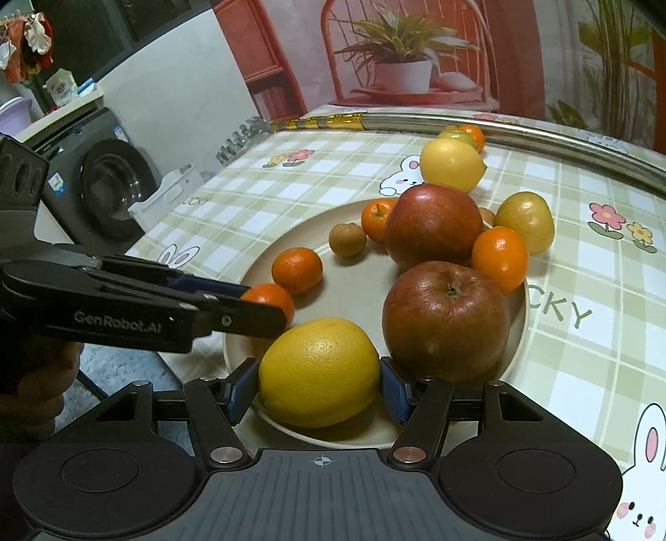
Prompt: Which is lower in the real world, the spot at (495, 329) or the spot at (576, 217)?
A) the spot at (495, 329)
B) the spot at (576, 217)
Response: B) the spot at (576, 217)

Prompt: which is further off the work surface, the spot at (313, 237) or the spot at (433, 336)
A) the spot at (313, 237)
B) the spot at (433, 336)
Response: B) the spot at (433, 336)

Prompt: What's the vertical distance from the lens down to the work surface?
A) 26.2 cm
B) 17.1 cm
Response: B) 17.1 cm

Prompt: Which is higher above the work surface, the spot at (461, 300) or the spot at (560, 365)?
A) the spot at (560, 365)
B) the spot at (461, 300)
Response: B) the spot at (461, 300)

